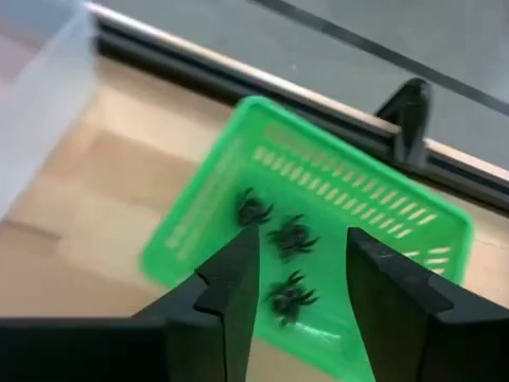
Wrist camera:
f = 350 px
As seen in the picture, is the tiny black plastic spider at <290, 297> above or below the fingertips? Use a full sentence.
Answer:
The tiny black plastic spider at <290, 297> appears below the fingertips in the picture.
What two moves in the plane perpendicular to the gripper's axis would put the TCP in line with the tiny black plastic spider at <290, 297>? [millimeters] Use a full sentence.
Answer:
To line the gripper up with the tiny black plastic spider at <290, 297> in its own frame, it should move 2 mm left and 80 mm down.
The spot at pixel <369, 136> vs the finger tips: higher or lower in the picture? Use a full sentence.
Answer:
In the picture, the spot at pixel <369, 136> appears higher than the finger tips.
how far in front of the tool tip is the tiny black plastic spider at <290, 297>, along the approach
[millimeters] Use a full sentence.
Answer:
The remaining forward travel before the fingers are even with the tiny black plastic spider at <290, 297> is 81 mm.
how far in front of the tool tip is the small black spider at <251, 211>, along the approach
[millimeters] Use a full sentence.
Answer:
The remaining forward travel before the fingers are even with the small black spider at <251, 211> is 110 mm.
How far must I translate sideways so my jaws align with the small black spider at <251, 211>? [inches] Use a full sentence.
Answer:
The lateral move that lines the hand up with the small black spider at <251, 211> is 1.0 in left.
